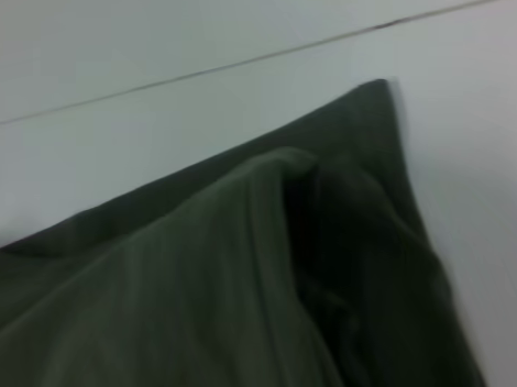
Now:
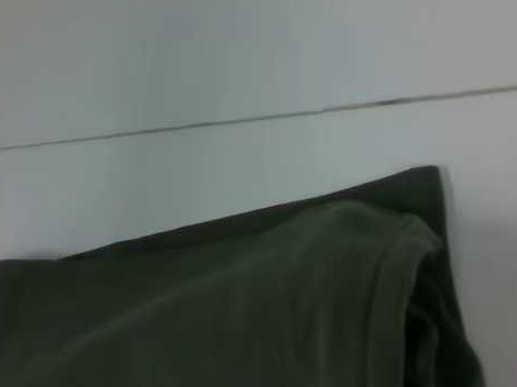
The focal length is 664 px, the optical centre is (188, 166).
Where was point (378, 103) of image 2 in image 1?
[379, 27]
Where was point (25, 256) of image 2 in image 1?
[23, 228]
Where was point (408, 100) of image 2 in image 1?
[410, 19]
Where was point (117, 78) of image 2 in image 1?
[108, 40]
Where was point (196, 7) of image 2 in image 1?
out of view
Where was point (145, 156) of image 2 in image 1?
[139, 113]
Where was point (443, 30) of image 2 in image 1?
out of view
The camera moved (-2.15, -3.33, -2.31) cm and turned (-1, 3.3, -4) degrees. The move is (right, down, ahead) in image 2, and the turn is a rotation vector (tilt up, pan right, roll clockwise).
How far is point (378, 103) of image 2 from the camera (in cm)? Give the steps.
Same point in image 1: (379, 27)
Lens distortion: small
Corrected for the turn = (379, 27) rotated by (1, -3.3, 4) degrees = (348, 29)
Parallax in y = 29 - 103 = -74 px
Pixels from centre = 29 - 166 = -137 px
Depth = (focal length × move down - pixels from centre × move ahead) / parallax = (664 × (-3.33) - (-137) × (-2.31)) / (-74) = (-2211.12 - 316.47) / (-74) = -2527.59 / (-74) = 34.2 cm
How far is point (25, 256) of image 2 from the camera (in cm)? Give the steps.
Same point in image 1: (23, 228)
Lens distortion: small
Corrected for the turn = (23, 228) rotated by (1, -3.3, 4) degrees = (-22, 204)
Parallax in y = 204 - 256 = -52 px
Pixels from centre = 204 - 166 = 38 px
Depth = (focal length × move down - pixels from centre × move ahead) / parallax = (664 × (-3.33) - 38 × (-2.31)) / (-52) = (-2211.12 - (-87.78)) / (-52) = -2123.34 / (-52) = 40.8 cm
